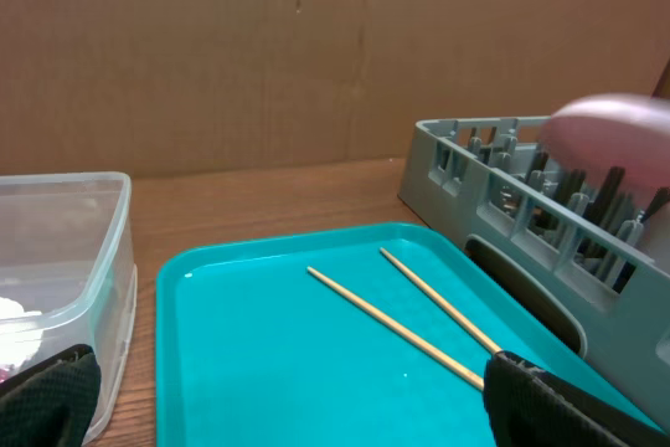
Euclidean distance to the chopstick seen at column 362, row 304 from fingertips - 27.7cm
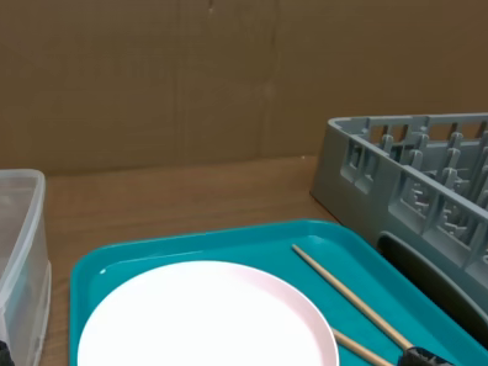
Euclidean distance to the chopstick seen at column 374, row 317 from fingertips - 29.2cm
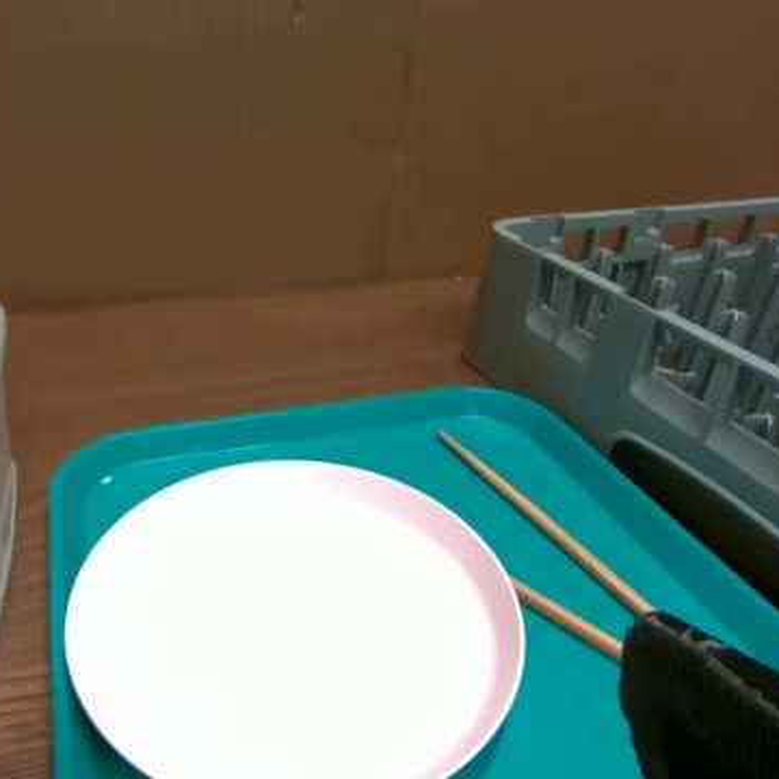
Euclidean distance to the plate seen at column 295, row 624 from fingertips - 21.8cm
